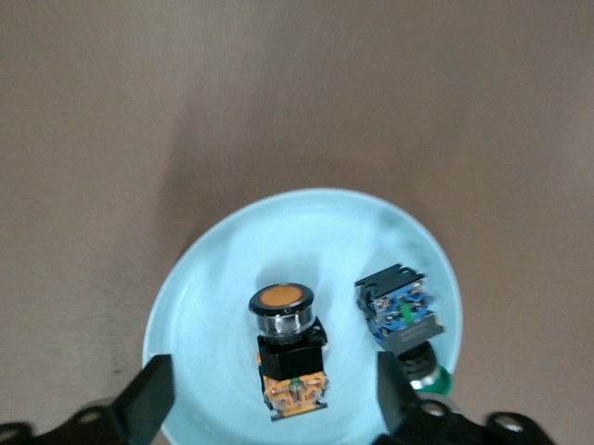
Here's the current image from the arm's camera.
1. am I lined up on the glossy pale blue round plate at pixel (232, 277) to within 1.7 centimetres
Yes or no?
no
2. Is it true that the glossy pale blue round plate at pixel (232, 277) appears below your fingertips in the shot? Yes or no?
No.
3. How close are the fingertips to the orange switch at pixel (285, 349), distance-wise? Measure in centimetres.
Estimated at 2.0 centimetres.
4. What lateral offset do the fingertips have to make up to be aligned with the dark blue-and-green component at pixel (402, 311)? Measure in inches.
Should be 2.6 inches right.
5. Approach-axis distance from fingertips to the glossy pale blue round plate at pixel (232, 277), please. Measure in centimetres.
4.0 centimetres along the approach axis.
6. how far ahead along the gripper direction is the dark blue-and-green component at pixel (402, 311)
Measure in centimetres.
3.5 centimetres ahead.
